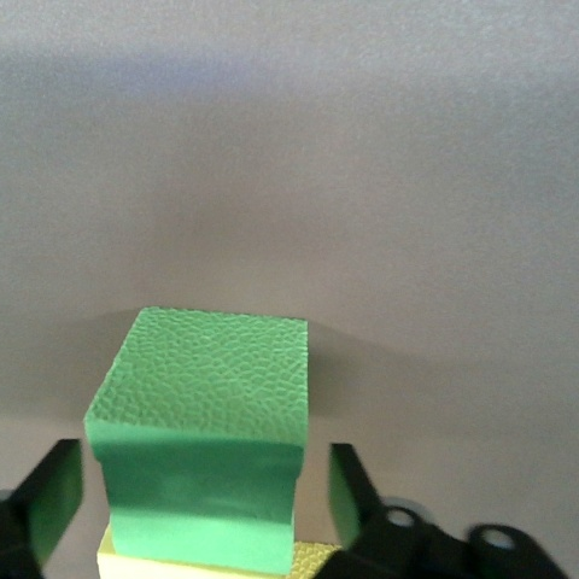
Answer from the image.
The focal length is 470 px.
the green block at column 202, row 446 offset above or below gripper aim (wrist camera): 2.5 cm up
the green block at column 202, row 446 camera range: 12.6 cm
